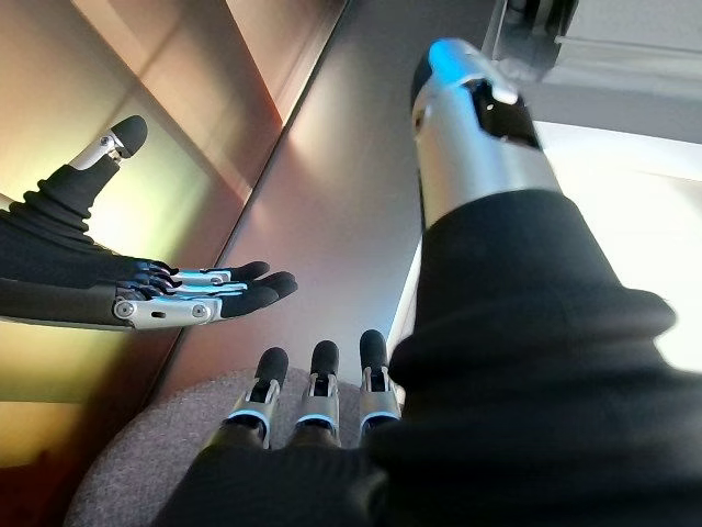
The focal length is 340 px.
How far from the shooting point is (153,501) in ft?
2.00

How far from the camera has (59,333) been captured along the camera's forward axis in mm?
881

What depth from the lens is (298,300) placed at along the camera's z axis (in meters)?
1.21
